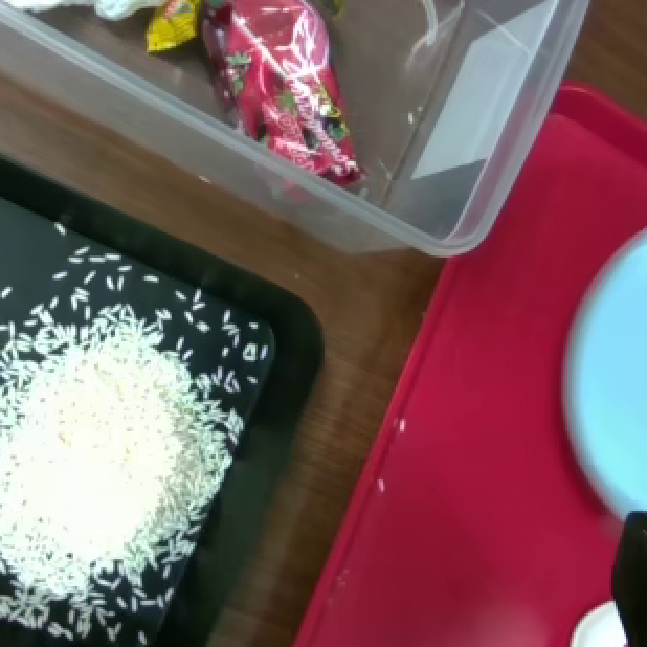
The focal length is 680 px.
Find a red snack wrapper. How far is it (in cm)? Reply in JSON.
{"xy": [264, 32], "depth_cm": 29.8}
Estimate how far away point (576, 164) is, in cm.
38.5
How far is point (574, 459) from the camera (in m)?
0.38
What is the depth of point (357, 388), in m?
0.34
